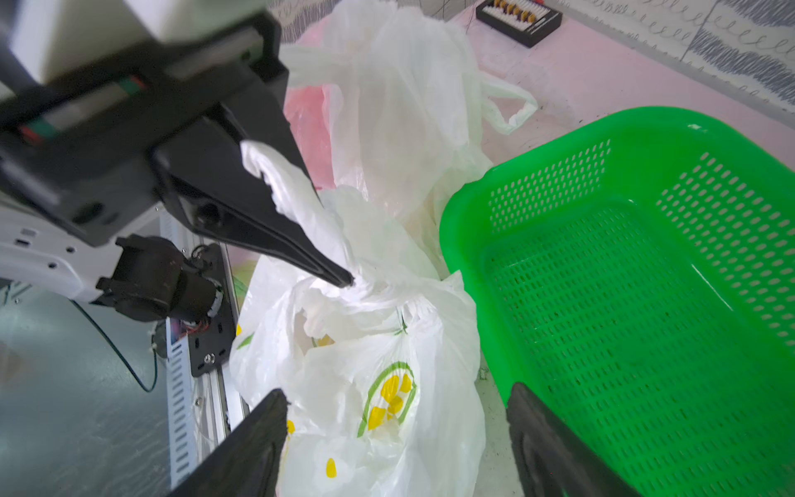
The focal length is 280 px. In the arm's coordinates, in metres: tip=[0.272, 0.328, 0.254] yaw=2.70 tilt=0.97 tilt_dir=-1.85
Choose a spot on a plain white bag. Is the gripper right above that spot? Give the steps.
Plain white bag: at (400, 108)
Spot straight below the gripper: (414, 401)
Error right in the image ≈ -0.005 m
Error up in the image ≈ 0.189 m
Image right, in the arm's axes = (cos(yaw), sin(yaw)) = (cos(2.70), sin(2.70)) = (-0.904, 0.427)
Image up, in the arm's axes = (-sin(yaw), cos(yaw)) = (-0.427, -0.904)
Move = error right · image right + error up · image up = -0.005 · (-0.904, 0.427) + 0.189 · (-0.427, -0.904) = (-0.076, -0.173) m
New position = tip + move = (0.272, 0.328) + (-0.076, -0.173) = (0.196, 0.155) m
Length of the move = √((-0.076)² + (-0.173)²) = 0.189 m
Lined up (within 0.02 m)? 0.189 ≥ 0.02, so no
